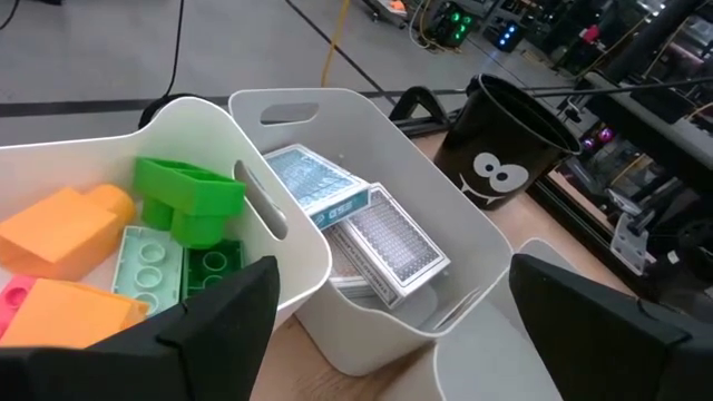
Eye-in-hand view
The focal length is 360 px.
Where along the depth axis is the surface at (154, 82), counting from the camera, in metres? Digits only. 1.602
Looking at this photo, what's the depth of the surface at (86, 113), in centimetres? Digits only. 132.0
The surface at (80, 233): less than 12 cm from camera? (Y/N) N.
